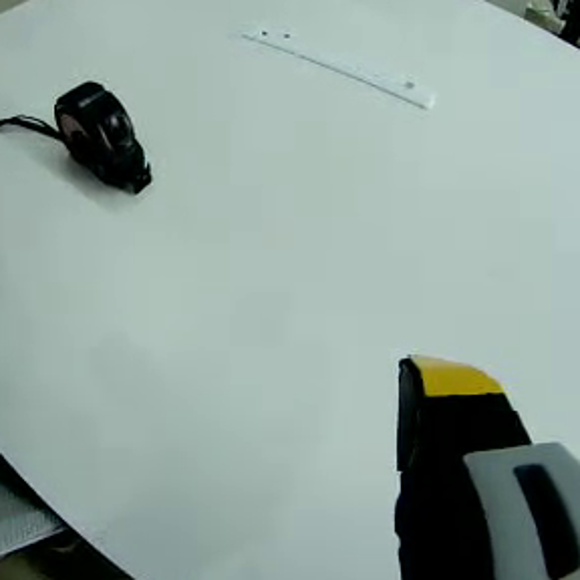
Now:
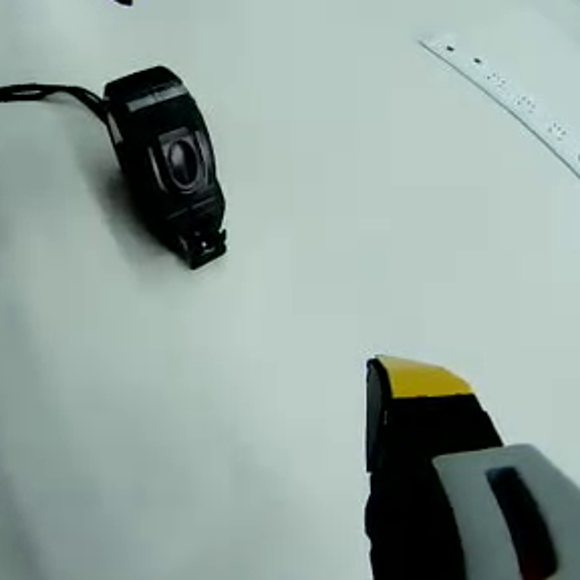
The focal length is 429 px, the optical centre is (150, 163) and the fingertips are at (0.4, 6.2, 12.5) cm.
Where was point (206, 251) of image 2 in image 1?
[140, 180]
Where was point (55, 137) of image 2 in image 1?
[14, 153]
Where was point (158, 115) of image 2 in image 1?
[98, 105]
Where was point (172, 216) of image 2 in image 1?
[117, 162]
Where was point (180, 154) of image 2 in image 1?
[116, 121]
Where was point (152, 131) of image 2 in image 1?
[96, 116]
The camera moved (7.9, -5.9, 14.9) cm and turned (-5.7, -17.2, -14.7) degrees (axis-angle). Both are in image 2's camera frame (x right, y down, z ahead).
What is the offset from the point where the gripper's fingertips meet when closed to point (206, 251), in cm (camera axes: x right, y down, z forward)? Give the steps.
In image 1: (140, 180)
Lens distortion: small
Corrected for the turn = (140, 180) rotated by (5.7, 17.2, 14.7) degrees = (272, 151)
Shift in y = 151 − 251 = -100 px
Pixels from centre = 151 − 163 = -12 px
Depth = (focal length × move down − pixels from centre × move ahead) ÷ shift = (429 × (-5.9) − (-12) × 14.9) ÷ (-100) = (-2531.1 − (-178.8)) ÷ (-100) = -2352.3 ÷ (-100) = 23.5 cm
Right of the camera = (x − centre x) × depth ÷ focal length = (206 − 150) × 23.5 ÷ 429 = 3.1 cm
Down from the camera = (y − centre y) × depth ÷ focal length = (251 − 163) × 23.5 ÷ 429 = 4.8 cm
From the fingertips = (right, down, depth) − fingertips = (3.1, 4.8, 23.5) − (0.4, 6.2, 12.5) = (2.7, -1.4, 11.0) cm
Between the fingers? no
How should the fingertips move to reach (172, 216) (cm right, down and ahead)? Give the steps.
In image 1: (117, 162)
Lens distortion: small
Corrected for the turn = (117, 162) rotated by (5.7, 17.2, 14.7) degrees = (253, 127)
Shift in y = 127 − 216 = -89 px
Pixels from centre = 127 − 163 = -36 px
Depth = (focal length × move down − pixels from centre × move ahead) ÷ shift = (429 × (-5.9) − (-36) × 14.9) ÷ (-89) = (-2531.1 − (-536.4)) ÷ (-89) = -1994.7 ÷ (-89) = 22.4 cm
Right of the camera = (x − centre x) × depth ÷ focal length = (172 − 150) × 22.4 ÷ 429 = 1.1 cm
Down from the camera = (y − centre y) × depth ÷ focal length = (216 − 163) × 22.4 ÷ 429 = 2.8 cm
From the fingertips = (right, down, depth) − fingertips = (1.1, 2.8, 22.4) − (0.4, 6.2, 12.5) = (0.7, -3.4, 9.9) cm
Between the fingers? no
